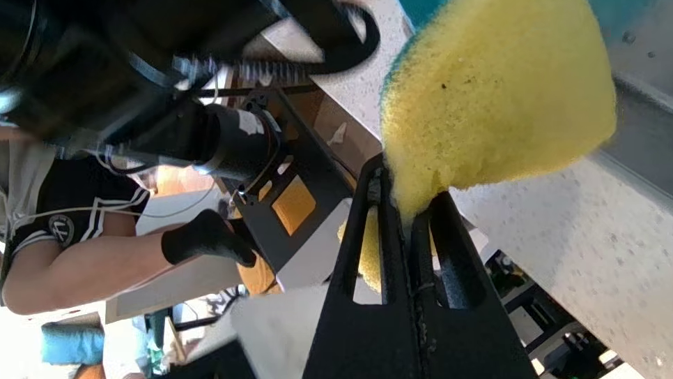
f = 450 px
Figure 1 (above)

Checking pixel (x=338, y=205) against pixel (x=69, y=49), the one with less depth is pixel (x=69, y=49).
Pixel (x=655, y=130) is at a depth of 0.366 m.
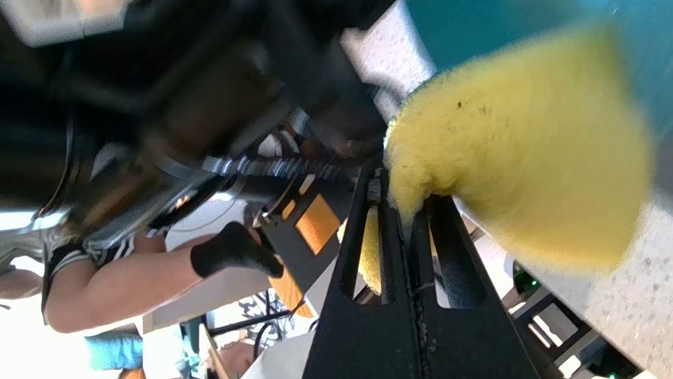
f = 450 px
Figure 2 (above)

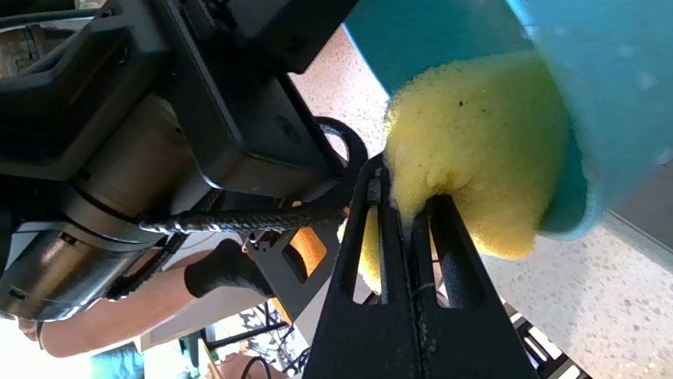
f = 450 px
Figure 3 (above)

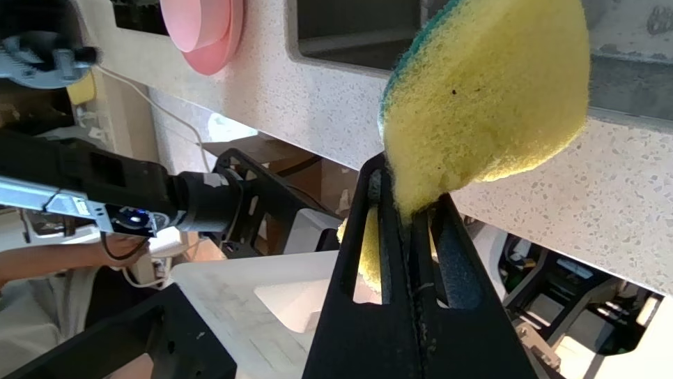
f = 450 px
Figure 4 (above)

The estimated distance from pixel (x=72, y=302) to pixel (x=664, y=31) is 1.501 m.
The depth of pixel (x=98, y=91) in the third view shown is 0.143 m.
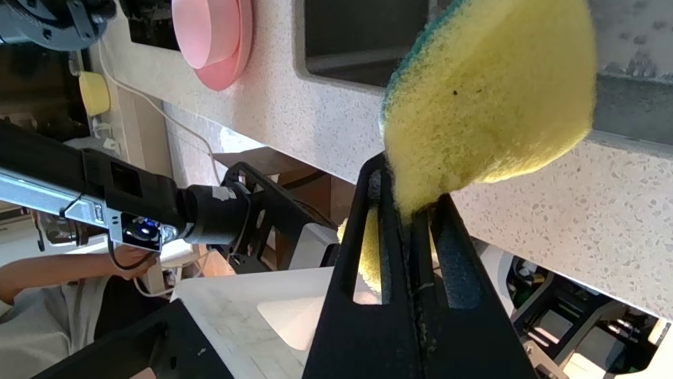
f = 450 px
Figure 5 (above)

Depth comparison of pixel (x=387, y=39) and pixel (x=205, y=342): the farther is pixel (x=387, y=39).
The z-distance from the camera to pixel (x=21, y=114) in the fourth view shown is 1.272 m.
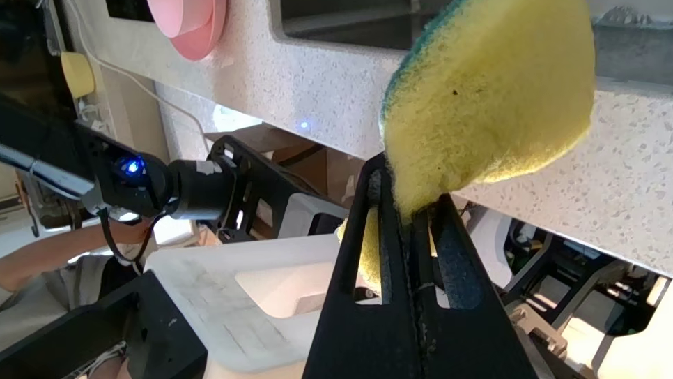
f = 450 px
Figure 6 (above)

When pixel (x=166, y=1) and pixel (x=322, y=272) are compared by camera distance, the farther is pixel (x=166, y=1).
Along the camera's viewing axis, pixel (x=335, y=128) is 0.449 m out.
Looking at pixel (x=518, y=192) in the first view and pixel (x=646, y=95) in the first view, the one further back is pixel (x=646, y=95) in the first view.
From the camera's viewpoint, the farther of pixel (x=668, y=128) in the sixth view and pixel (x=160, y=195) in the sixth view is pixel (x=160, y=195) in the sixth view.
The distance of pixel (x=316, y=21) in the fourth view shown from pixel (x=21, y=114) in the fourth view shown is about 1.131 m.
